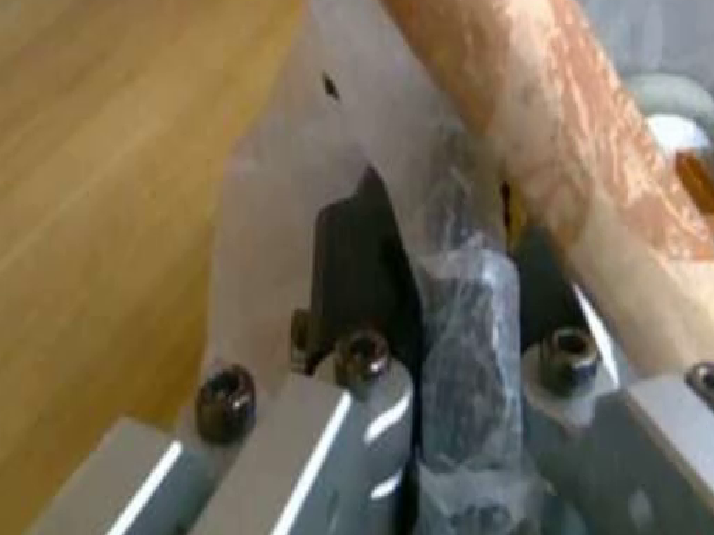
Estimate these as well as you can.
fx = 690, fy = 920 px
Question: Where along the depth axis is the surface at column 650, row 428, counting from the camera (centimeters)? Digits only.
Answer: 8.2

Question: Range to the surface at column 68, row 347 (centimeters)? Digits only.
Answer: 31.2

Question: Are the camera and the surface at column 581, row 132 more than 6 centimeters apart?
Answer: yes

